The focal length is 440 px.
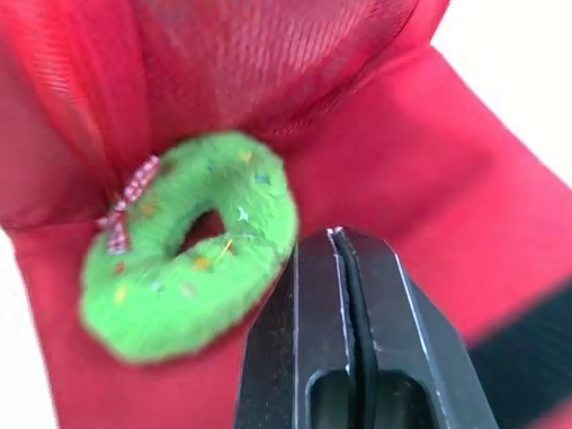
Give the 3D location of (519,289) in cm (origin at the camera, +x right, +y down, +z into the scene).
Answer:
(5.2, 1.7, 9.7)

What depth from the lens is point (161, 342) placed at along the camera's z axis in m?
0.093

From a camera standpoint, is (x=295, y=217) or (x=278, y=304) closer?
(x=278, y=304)

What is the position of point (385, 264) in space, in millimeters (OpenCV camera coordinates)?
(16, 8, 72)

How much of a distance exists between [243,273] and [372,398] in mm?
52

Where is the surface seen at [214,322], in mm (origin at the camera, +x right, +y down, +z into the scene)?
(-15, 23, 91)

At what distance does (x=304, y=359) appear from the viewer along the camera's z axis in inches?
2.22

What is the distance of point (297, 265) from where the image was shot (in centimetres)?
7.3

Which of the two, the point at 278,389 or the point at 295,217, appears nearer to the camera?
the point at 278,389

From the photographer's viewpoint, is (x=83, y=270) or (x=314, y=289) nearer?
(x=314, y=289)

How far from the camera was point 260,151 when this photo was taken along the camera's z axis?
110mm

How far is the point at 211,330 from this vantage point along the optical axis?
9.1cm

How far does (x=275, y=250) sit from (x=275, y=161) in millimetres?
24

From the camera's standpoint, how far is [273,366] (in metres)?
0.059

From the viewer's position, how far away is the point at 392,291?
6.7cm

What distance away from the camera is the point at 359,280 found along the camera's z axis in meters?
0.068

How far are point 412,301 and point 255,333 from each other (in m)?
0.025

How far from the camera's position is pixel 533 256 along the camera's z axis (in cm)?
10.2

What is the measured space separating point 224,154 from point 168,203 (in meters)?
0.021

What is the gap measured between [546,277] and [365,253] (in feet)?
0.174
